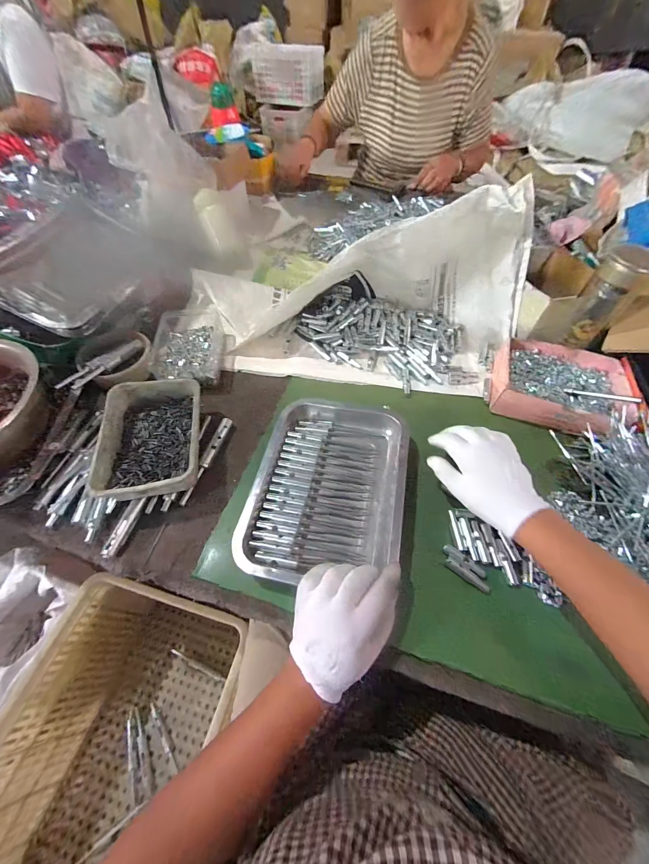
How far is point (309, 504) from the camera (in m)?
0.41
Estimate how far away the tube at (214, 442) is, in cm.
47.8
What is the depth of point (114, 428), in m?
0.42
